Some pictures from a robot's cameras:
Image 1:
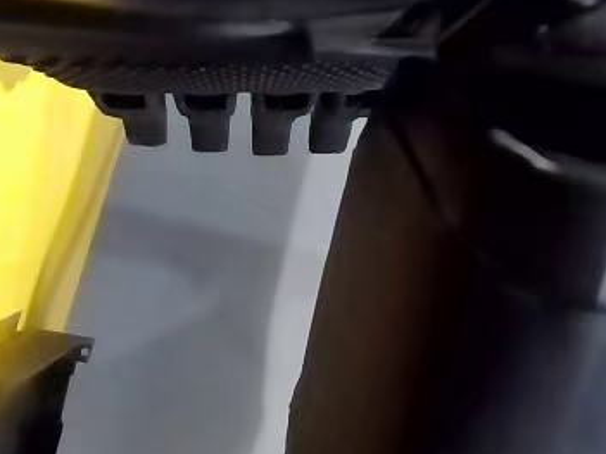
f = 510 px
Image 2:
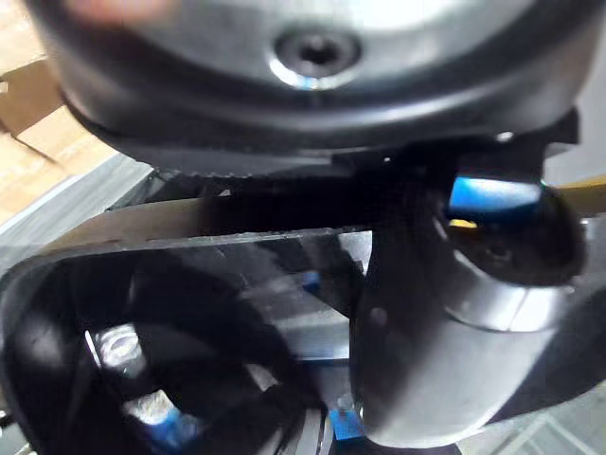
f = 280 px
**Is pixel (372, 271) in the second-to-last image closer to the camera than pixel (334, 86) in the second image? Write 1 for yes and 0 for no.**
0

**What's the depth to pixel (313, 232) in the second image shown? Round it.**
3 inches.

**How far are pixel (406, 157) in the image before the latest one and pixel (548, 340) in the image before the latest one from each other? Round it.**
1 inch.

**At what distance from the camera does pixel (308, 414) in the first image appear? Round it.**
3 inches.

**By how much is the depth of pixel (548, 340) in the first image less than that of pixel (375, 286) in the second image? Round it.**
1 inch.

